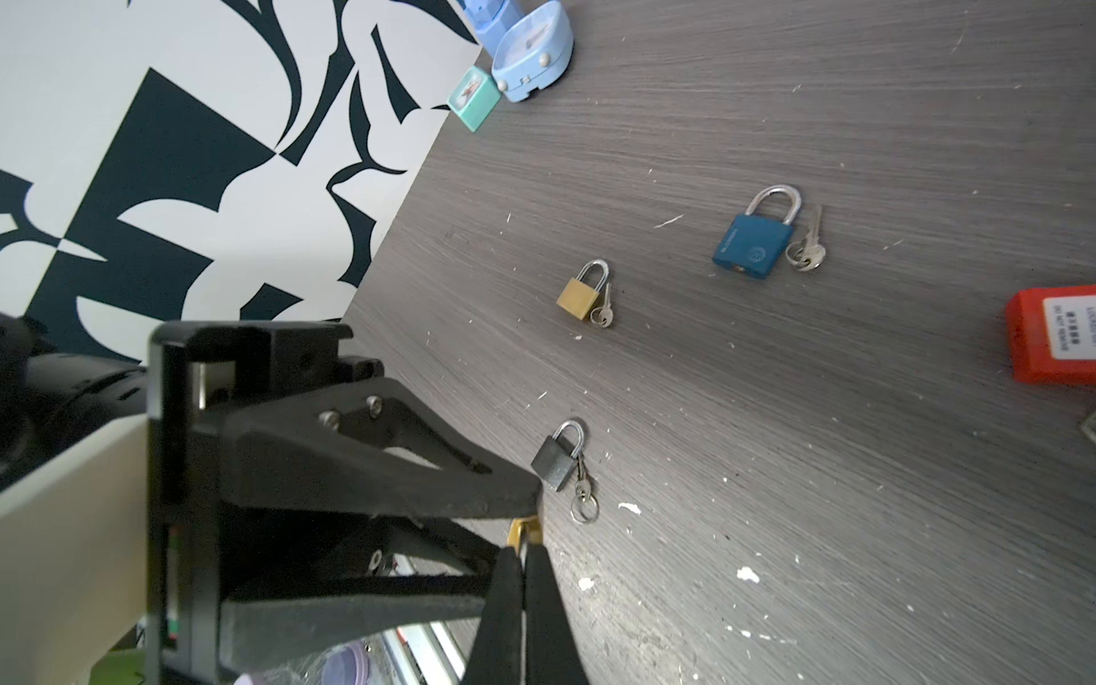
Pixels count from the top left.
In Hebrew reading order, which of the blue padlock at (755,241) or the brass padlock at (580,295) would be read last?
The brass padlock.

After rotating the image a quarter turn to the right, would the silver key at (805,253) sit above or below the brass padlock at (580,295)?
Below.

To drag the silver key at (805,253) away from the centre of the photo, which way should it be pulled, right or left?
Right.

